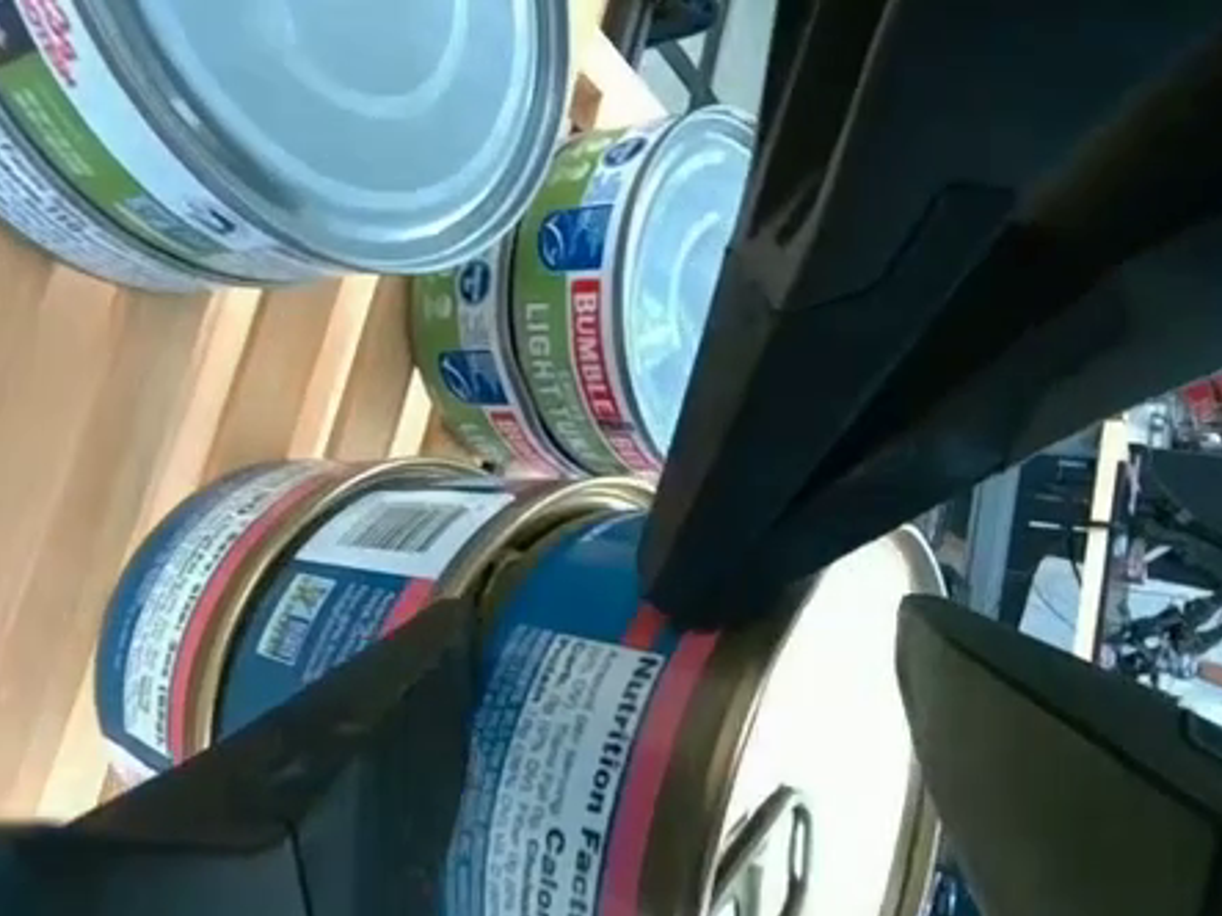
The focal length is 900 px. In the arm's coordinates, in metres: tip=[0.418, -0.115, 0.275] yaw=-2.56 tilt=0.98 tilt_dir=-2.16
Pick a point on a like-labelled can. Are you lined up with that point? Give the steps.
Like-labelled can: pixel (249, 622)
Spot straight below the gripper: (674, 651)
Offset right in the picture ≈ -0.016 m
Offset up in the picture ≈ -0.002 m
Picture right, in the arm's axes = (cos(yaw), sin(yaw)) = (cos(-2.56), sin(-2.56)) = (-0.836, -0.549)
Picture up, in the arm's axes = (-sin(yaw), cos(yaw)) = (0.549, -0.836)
Move = offset right × picture right + offset up × picture up = -0.016 × (-0.836, -0.549) + (-0.002) × (0.549, -0.836) = (0.012, 0.010) m
New position = tip + move = (0.418, -0.115) + (0.012, 0.010) = (0.430, -0.105) m
Distance to move = √(0.012² + 0.010²) = 0.016 m
Lined up (within 0.02 m)? 0.016 < 0.02, so yes
